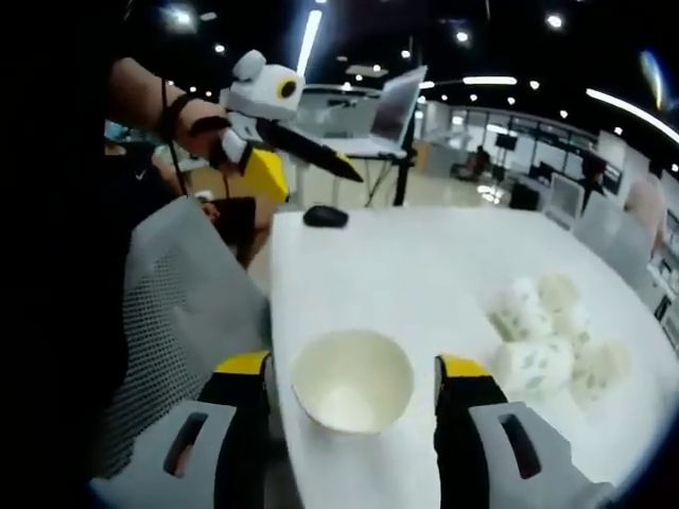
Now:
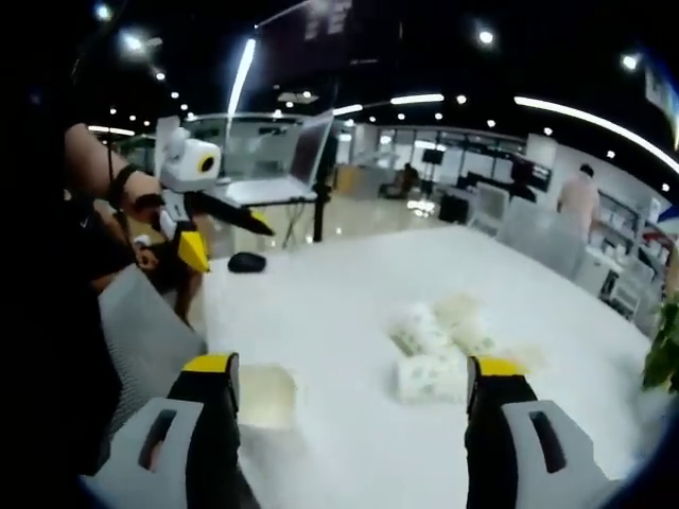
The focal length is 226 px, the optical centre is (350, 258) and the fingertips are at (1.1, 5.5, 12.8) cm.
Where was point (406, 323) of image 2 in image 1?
[511, 302]
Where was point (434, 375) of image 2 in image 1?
[543, 366]
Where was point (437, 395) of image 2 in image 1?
[542, 389]
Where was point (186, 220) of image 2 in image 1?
[258, 140]
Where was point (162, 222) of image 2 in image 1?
[227, 144]
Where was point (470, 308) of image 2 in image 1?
[571, 293]
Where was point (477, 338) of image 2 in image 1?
[576, 331]
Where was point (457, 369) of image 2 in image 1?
[566, 362]
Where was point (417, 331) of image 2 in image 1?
[523, 312]
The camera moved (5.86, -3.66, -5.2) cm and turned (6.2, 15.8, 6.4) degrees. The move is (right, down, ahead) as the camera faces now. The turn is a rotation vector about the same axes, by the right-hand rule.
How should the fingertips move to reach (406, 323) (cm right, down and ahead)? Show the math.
Same point in image 1: (511, 302)
Lens distortion: too large to triangulate
Estimated depth ≈ 32.3 cm
Right of the camera ≈ 8.5 cm
Down from the camera ≈ 9.9 cm
Offset = (right, down, depth) - fingertips = (8.5, 9.9, 32.3) - (1.1, 5.5, 12.8) = (7.4, 4.4, 19.5) cm
Between the fingers? no
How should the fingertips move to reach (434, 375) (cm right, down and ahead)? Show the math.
Same point in image 1: (543, 366)
Lens distortion: too large to triangulate
Estimated depth ≈ 22.8 cm
Right of the camera ≈ 10.0 cm
Down from the camera ≈ 13.8 cm
Offset = (right, down, depth) - fingertips = (10.0, 13.8, 22.8) - (1.1, 5.5, 12.8) = (8.9, 8.3, 10.0) cm
Between the fingers? no
